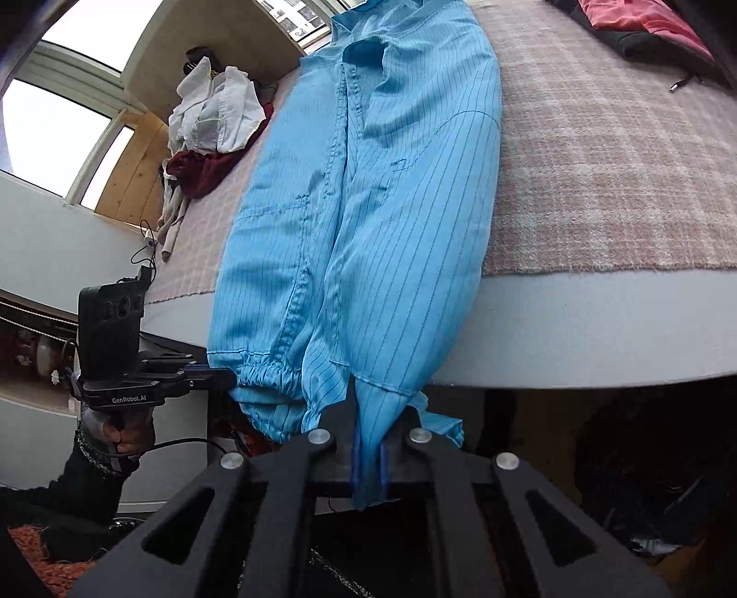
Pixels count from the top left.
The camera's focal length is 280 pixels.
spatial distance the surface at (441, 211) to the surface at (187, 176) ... 24 inches
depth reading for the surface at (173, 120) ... 18 inches
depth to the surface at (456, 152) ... 5 inches
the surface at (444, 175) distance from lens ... 5 inches
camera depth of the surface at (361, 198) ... 8 inches
